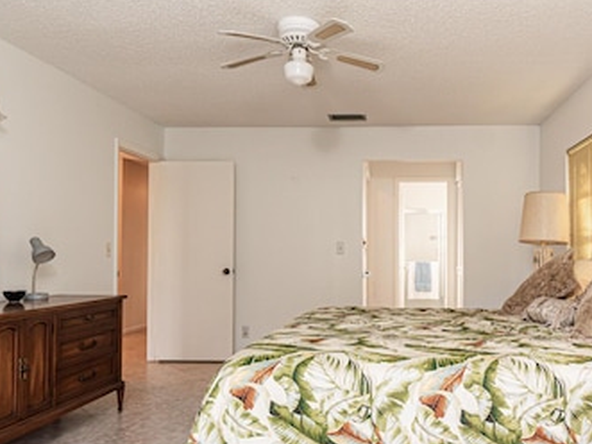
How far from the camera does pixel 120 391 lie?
11.0 ft

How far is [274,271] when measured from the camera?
4922mm

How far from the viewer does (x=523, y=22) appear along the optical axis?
255cm

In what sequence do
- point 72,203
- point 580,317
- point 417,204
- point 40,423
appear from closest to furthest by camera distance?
point 580,317
point 40,423
point 72,203
point 417,204

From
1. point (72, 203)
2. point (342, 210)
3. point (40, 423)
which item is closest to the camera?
point (40, 423)

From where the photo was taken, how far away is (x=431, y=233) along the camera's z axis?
6.69m

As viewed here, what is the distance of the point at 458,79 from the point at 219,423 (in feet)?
9.65

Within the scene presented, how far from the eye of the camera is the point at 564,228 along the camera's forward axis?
10.7 ft

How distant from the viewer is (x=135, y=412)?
3.32 meters

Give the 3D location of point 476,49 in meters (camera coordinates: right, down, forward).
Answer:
(1.16, -1.09, 2.92)

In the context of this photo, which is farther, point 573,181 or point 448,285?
point 448,285

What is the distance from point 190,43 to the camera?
3212mm

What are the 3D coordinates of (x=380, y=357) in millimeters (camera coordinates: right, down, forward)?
(304, 482, 1577)

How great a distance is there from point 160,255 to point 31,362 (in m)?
2.45

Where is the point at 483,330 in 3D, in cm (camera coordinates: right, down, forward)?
(93, 53, 211)

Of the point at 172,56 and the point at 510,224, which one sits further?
the point at 510,224

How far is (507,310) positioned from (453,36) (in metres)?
1.70

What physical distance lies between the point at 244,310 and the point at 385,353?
3446 millimetres

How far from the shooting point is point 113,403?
356cm

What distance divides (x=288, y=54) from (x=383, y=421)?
226 cm

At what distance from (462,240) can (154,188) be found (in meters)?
3.16

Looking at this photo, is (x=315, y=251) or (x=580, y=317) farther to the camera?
(x=315, y=251)

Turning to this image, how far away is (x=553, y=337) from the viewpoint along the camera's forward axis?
1.81 metres
